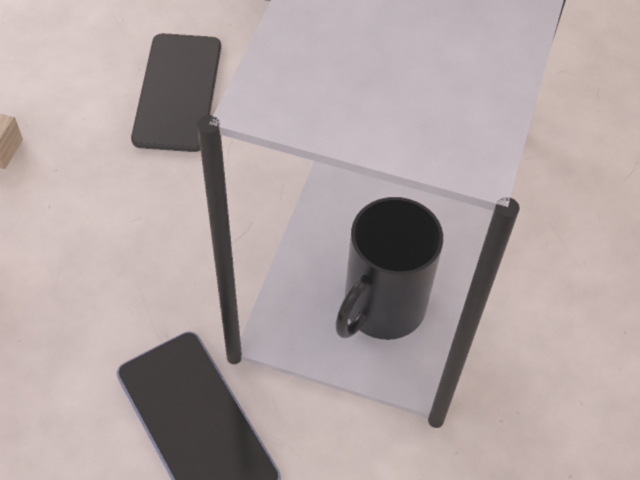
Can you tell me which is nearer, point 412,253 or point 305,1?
point 305,1

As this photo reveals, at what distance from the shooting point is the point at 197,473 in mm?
778

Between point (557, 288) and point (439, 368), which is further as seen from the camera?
point (557, 288)

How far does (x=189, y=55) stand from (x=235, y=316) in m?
0.365

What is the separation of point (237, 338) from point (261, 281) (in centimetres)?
9.5

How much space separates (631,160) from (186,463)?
52.9 cm

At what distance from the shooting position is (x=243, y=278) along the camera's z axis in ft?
2.908

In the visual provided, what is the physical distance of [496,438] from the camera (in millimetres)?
810

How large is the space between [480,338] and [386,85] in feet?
1.107

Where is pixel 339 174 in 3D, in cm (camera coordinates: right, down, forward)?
(1.9, -6.4, 94.3)

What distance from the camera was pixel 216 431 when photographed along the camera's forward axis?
31.41 inches

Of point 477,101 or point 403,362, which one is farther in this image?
point 403,362

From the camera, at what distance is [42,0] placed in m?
1.070

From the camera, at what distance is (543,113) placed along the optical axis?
3.286 ft

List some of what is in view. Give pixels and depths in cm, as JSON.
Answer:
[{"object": "phone", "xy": [176, 91], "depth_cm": 99.4}]

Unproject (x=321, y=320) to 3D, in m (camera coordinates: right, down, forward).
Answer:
(0.001, 0.071, 0.857)

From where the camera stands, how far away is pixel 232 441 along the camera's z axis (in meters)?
0.794

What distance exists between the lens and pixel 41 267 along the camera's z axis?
0.887 m
